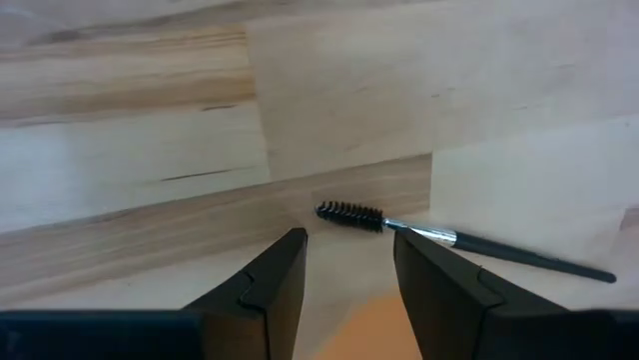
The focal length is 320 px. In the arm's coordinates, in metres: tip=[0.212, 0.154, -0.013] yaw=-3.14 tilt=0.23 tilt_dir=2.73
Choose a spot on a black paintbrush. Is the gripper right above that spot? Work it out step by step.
Black paintbrush: pixel (346, 214)
Spot straight below the gripper: (351, 238)
Offset right in the picture ≈ -0.002 m
Offset up in the picture ≈ 0.011 m
Picture right, in the arm's axes = (cos(yaw), sin(yaw)) = (cos(-3.14), sin(-3.14)) = (-1.000, -0.002)
Picture up, in the arm's axes = (-sin(yaw), cos(yaw)) = (0.002, -1.000)
Move = offset right × picture right + offset up × picture up = -0.002 × (-1.000, -0.002) + 0.011 × (0.002, -1.000) = (0.002, -0.011) m
Goal = tip + move = (0.212, 0.154) + (0.002, -0.011) = (0.214, 0.143) m
Distance to move = √(0.002² + (-0.011)²) = 0.011 m
Lined up (within 0.02 m)? 0.011 < 0.02, so yes
